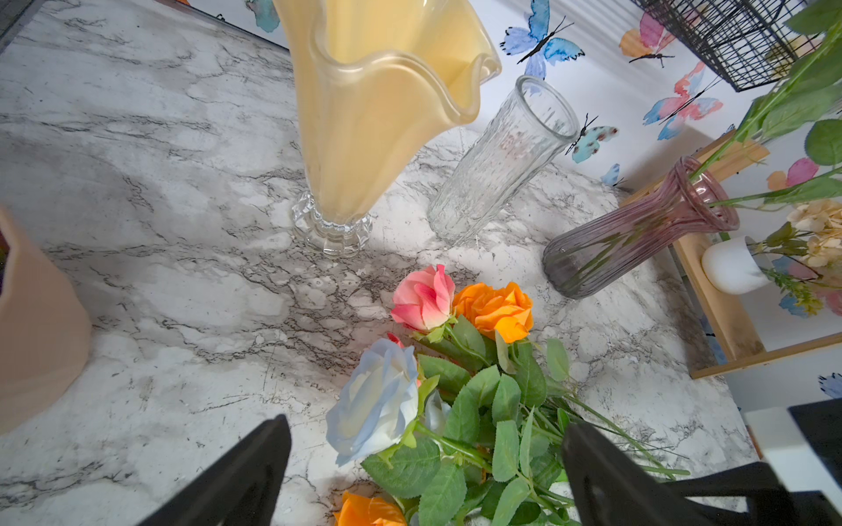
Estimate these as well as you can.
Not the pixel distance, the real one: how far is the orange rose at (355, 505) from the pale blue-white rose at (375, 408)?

9.7 centimeters

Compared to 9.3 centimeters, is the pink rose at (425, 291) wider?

nope

